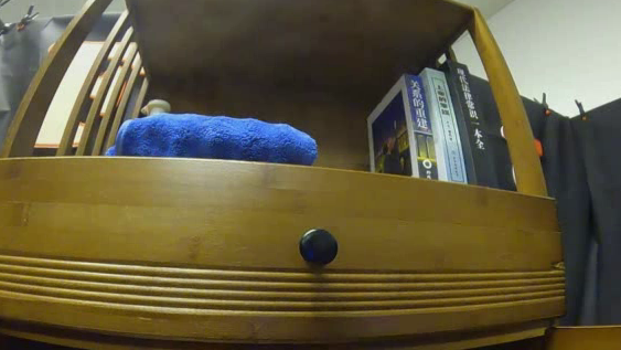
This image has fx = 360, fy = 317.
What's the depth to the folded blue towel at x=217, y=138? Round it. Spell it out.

Twenty-nine centimetres.

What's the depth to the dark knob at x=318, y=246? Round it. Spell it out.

Twenty-two centimetres.

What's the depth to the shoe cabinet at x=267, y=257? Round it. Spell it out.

Twenty-two centimetres.

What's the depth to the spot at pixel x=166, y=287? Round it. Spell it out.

Twenty centimetres.

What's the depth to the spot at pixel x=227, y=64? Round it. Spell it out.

Sixty-four centimetres.

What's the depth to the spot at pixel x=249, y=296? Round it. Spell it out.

Twenty centimetres.

